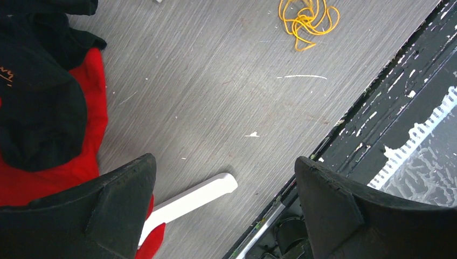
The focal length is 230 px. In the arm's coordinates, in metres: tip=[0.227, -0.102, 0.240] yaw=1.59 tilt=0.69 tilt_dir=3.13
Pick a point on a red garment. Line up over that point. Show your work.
Red garment: at (26, 186)
Spot straight below the gripper: (223, 116)
Error right in the picture: about -0.254 m
Error up in the picture: about -0.077 m
Picture right, in the arm's axes = (cos(yaw), sin(yaw)) = (cos(1.59), sin(1.59)) = (-0.019, 1.000)
Picture up, in the arm's axes = (-sin(yaw), cos(yaw)) = (-1.000, -0.019)
Move = error right * picture right + error up * picture up = -0.254 * (-0.019, 1.000) + (-0.077) * (-1.000, -0.019) = (0.082, -0.253) m
Target = tip + move = (0.227, -0.102) + (0.082, -0.253) = (0.309, -0.355) m
Length of the move = sqrt(0.082^2 + (-0.253)^2) = 0.266 m
Already lined up (within 0.02 m)? 0.266 >= 0.02, so no
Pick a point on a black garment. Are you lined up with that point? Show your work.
Black garment: at (39, 144)
Spot straight below the gripper: (223, 116)
Error right in the picture: about -0.267 m
Error up in the picture: about -0.034 m
Picture right, in the arm's axes = (cos(yaw), sin(yaw)) = (cos(1.59), sin(1.59)) = (-0.019, 1.000)
Picture up, in the arm's axes = (-sin(yaw), cos(yaw)) = (-1.000, -0.019)
Move = error right * picture right + error up * picture up = -0.267 * (-0.019, 1.000) + (-0.034) * (-1.000, -0.019) = (0.039, -0.266) m
Target = tip + move = (0.227, -0.102) + (0.039, -0.266) = (0.266, -0.368) m
Length of the move = sqrt(0.039^2 + (-0.266)^2) = 0.269 m
Lined up (within 0.02 m)? 0.269 >= 0.02, so no
